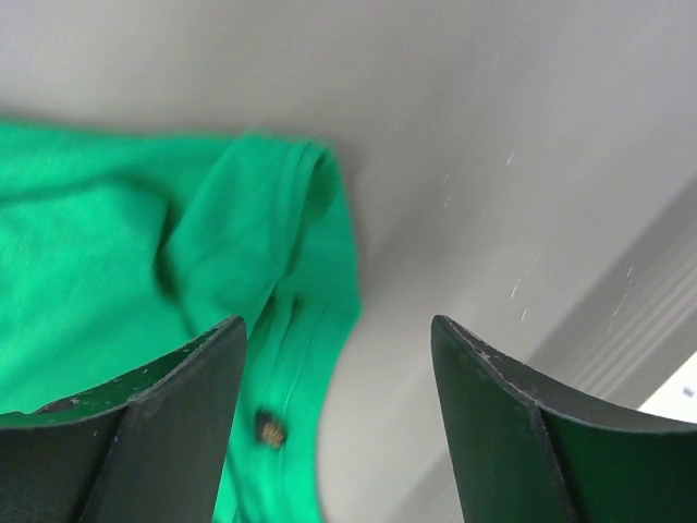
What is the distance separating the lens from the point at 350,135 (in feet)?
0.499

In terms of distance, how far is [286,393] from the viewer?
0.179 m

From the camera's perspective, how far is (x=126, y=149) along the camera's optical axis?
0.143 metres

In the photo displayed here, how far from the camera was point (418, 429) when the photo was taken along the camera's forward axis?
0.654 ft

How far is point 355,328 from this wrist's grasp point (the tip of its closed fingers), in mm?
30

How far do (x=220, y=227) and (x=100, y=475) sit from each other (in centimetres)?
10.2

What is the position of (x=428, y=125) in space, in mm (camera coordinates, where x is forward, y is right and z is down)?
(153, 29, -50)

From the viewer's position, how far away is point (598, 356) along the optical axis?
0.638ft

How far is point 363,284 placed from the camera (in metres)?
0.172

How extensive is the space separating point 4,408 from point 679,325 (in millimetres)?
292

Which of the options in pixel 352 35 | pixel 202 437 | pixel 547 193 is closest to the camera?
pixel 202 437

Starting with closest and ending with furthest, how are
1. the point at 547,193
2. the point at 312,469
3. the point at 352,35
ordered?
the point at 352,35 → the point at 547,193 → the point at 312,469

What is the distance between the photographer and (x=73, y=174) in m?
0.142

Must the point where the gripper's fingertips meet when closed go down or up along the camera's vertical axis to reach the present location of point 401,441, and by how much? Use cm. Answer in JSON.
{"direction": "down", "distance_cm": 6.3}

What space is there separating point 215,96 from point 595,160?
0.143m

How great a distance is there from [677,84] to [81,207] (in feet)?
0.721

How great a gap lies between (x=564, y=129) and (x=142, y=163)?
0.153 metres

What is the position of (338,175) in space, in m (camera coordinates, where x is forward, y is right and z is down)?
(0.155, -0.004, -0.032)

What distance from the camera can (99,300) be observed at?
158 millimetres

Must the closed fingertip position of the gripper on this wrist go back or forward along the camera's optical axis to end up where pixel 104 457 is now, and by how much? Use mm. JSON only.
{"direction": "back", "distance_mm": 89}

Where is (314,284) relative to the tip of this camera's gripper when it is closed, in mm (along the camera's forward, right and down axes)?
(14, -9, -13)

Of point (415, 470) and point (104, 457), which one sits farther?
point (415, 470)

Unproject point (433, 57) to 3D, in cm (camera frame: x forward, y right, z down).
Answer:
(14.6, 2.9, -7.1)

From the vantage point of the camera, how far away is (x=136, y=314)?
16.1 centimetres

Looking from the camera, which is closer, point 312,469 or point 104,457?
point 104,457

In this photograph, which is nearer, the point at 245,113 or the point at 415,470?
the point at 245,113

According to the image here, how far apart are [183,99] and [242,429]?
0.134 metres
